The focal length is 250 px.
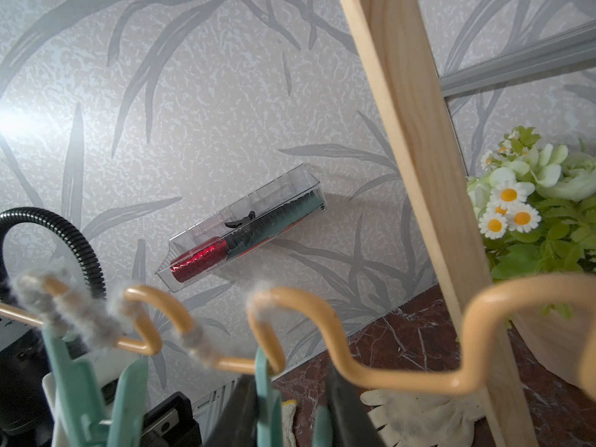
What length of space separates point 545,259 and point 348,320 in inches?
19.93

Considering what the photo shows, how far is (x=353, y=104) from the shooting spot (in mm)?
546

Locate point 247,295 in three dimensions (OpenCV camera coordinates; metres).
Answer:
(-0.130, 0.172, 0.634)

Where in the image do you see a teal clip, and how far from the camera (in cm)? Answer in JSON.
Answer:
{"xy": [265, 386], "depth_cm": 8.0}

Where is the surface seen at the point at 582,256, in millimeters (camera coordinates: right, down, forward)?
(254, 28, 231)

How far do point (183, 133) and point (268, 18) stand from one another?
0.872 feet

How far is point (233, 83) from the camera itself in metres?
0.504

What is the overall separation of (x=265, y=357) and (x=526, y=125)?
0.533 m

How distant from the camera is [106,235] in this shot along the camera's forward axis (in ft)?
1.804

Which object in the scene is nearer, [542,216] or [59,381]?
[59,381]

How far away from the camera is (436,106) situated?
111 millimetres

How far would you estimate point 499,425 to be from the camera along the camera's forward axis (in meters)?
0.166

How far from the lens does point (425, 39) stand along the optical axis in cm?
10.5

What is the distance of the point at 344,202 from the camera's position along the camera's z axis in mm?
603

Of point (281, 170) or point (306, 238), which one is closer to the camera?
point (281, 170)

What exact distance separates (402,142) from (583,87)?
40.0cm

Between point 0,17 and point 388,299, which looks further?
point 388,299

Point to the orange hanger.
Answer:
[349, 372]

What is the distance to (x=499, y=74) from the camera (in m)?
0.385
